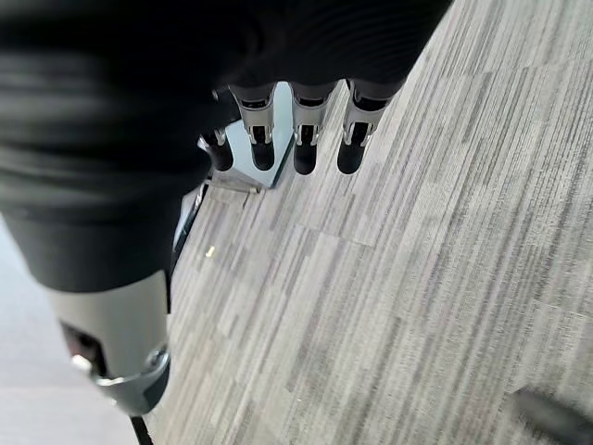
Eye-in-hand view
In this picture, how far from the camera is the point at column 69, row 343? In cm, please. 8.1 centimetres.
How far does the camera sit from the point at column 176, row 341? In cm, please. 128.2 centimetres.
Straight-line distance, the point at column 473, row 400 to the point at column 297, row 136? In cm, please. 58.9 centimetres.
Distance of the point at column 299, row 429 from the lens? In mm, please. 730 millimetres.
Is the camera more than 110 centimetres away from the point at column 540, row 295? No.
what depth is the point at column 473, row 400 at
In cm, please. 51.9 centimetres.
